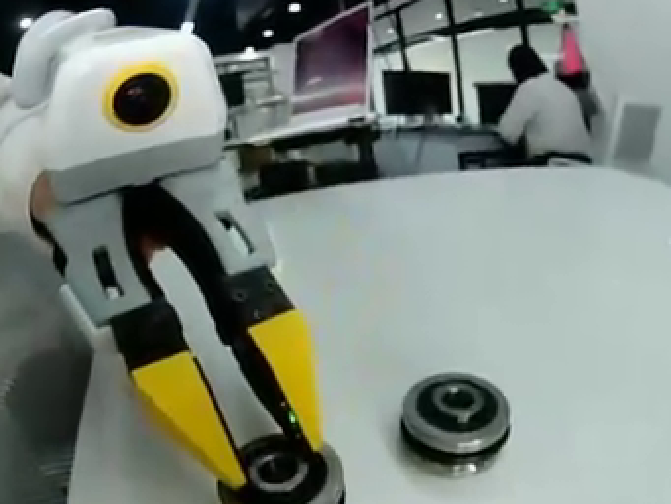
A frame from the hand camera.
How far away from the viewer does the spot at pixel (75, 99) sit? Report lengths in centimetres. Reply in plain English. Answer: That's 12 cm.
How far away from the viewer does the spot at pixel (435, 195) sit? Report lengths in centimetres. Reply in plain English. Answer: That's 58 cm.
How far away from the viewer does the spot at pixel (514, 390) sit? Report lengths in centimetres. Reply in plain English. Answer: That's 17 cm.
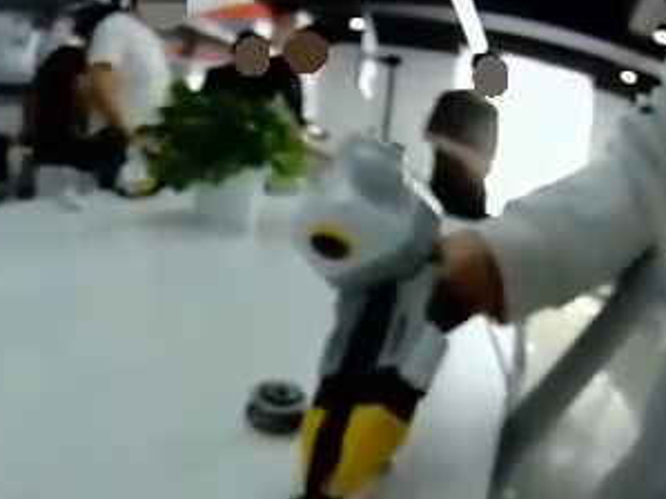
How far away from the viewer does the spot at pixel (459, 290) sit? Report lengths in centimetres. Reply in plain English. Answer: That's 29 cm.
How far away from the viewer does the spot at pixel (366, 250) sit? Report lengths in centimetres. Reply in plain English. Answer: That's 27 cm.
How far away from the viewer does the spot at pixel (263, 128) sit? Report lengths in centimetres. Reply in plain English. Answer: That's 91 cm.
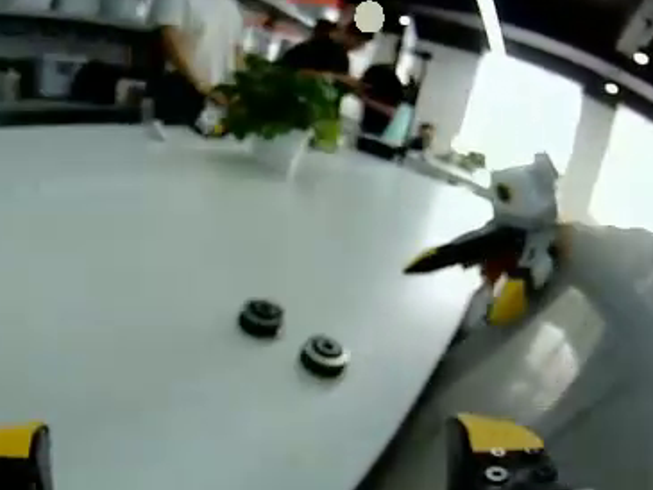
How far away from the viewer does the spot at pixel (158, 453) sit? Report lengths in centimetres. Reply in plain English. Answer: That's 19 cm.
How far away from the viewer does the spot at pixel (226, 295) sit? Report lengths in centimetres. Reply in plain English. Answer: That's 37 cm.
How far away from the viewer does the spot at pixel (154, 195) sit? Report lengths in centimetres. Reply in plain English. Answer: That's 53 cm.
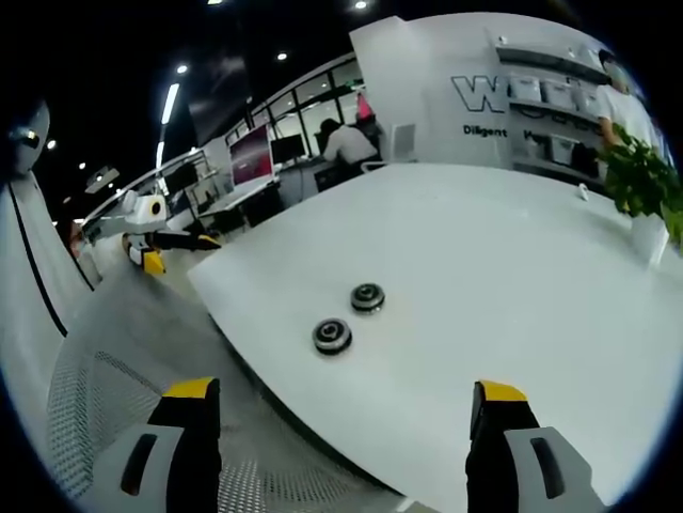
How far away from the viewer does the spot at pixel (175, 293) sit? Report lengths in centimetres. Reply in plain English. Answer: That's 33 cm.
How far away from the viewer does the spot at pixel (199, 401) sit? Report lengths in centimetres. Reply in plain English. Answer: That's 7 cm.
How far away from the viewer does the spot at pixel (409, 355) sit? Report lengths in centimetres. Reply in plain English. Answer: That's 21 cm.
